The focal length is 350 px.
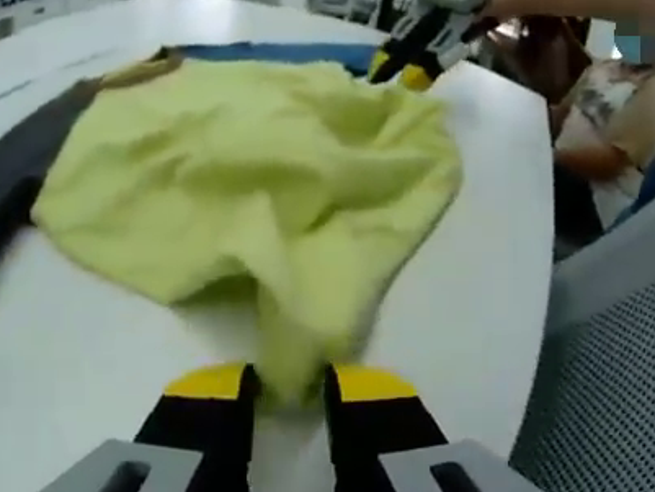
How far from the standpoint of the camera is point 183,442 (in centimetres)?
6.9

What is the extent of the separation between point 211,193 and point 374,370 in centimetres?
12.6

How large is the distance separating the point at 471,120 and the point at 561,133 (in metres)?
0.82

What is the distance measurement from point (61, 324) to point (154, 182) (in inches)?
3.87

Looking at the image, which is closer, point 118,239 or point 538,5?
point 118,239

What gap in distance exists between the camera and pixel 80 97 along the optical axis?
0.24 m

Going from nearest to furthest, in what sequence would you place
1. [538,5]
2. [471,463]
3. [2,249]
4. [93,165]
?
[471,463] < [2,249] < [93,165] < [538,5]

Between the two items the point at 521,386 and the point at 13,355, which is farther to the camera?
the point at 521,386

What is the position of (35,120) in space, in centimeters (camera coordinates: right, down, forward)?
(-25.5, -10.7, 20.9)

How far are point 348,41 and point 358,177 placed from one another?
42.1 centimetres

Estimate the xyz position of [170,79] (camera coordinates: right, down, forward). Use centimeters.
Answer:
(-15.2, -16.3, 28.8)

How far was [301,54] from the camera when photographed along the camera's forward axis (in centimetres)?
39.0

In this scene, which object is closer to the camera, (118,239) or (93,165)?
(118,239)

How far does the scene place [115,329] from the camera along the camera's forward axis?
0.12m

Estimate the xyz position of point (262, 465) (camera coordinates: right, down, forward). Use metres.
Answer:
(-0.020, 0.077, 0.102)

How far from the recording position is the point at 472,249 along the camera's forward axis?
19.3 centimetres

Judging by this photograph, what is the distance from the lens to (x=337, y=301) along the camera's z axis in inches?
5.81

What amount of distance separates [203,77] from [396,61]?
0.20 meters

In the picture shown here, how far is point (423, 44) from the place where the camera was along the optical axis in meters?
0.30

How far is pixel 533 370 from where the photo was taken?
0.14 m

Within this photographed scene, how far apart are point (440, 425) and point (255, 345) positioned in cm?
8.1

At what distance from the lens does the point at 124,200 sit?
0.545 ft

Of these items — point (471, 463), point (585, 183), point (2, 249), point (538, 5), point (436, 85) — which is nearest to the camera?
point (471, 463)
